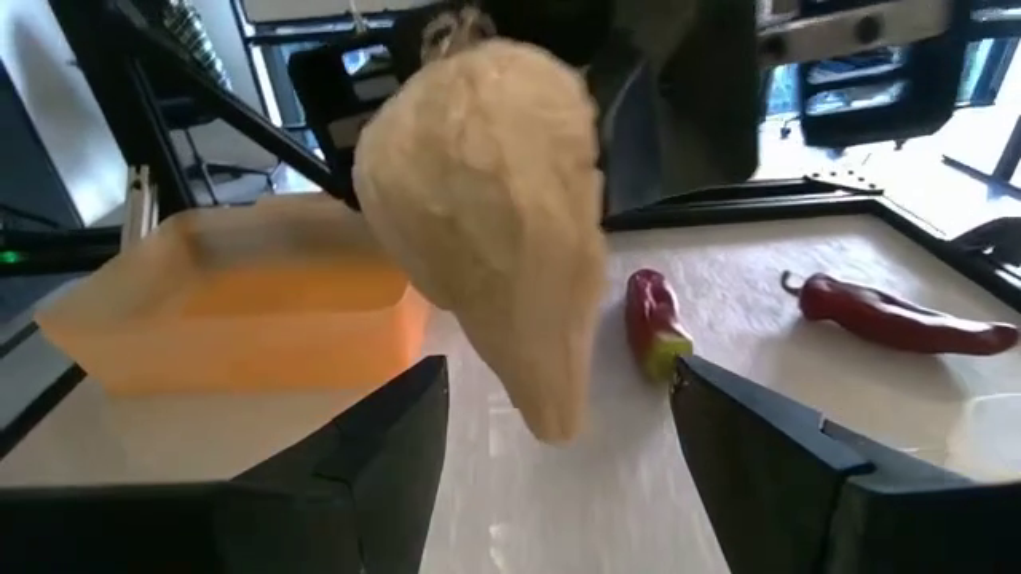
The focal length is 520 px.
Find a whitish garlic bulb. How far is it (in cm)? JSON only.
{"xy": [480, 177], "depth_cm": 7.1}
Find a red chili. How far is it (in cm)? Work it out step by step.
Pixel: (895, 324)
Edge pixels: (889, 347), (902, 299)
Size in the image = √((902 - 889)² + (347 - 299)²) = 50 px
True size ≈ 3.6 cm
Depth = focal length · true size / size in the image = 520 · 3.6 / 50 = 37.4 cm
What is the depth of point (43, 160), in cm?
210.0
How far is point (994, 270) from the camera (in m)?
0.425
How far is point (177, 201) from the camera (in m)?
0.505
